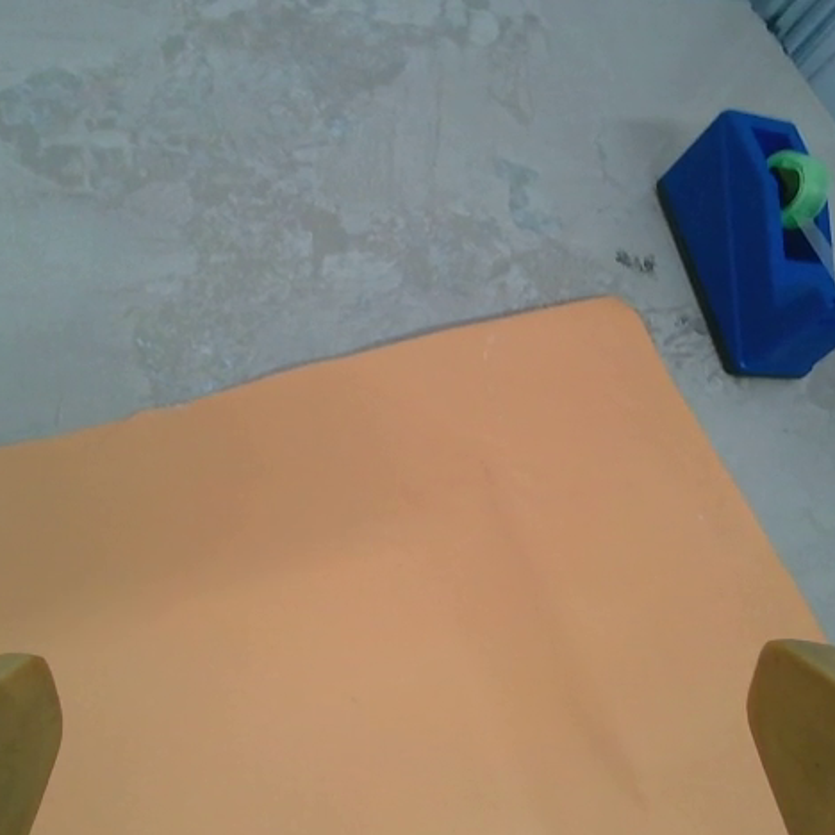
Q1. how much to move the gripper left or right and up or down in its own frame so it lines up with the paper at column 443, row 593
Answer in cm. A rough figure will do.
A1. 2 cm right, 12 cm down

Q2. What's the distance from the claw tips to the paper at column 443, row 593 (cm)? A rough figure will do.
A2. 20 cm

